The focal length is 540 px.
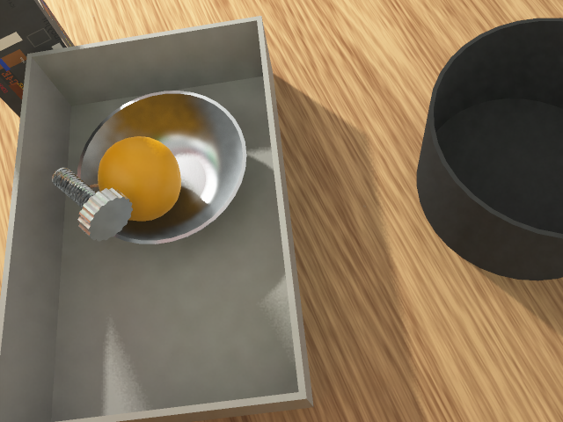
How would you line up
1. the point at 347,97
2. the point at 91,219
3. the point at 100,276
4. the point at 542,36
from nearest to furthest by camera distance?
1. the point at 91,219
2. the point at 542,36
3. the point at 100,276
4. the point at 347,97

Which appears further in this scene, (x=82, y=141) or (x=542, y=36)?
(x=82, y=141)

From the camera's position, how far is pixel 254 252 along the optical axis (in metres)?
0.44

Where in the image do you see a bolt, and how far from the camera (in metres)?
[98,207], 0.373 metres

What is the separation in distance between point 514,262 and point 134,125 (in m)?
0.33

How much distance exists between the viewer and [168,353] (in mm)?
415

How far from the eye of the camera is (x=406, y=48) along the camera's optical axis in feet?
1.67

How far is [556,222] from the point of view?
16.58 inches

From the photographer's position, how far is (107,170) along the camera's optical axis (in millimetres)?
407

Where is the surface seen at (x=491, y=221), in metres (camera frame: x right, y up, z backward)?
(0.133, -0.007, -0.344)

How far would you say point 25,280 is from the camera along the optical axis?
397mm

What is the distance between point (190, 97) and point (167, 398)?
9.62 inches

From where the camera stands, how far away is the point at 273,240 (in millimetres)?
442

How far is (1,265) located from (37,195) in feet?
0.27

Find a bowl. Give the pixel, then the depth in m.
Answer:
(196, 152), 0.479 m

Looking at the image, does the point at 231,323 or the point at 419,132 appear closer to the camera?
the point at 231,323

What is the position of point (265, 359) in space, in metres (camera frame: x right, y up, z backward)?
(-0.012, -0.111, -0.405)

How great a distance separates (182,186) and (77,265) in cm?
10.9

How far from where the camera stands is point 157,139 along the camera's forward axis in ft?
1.59
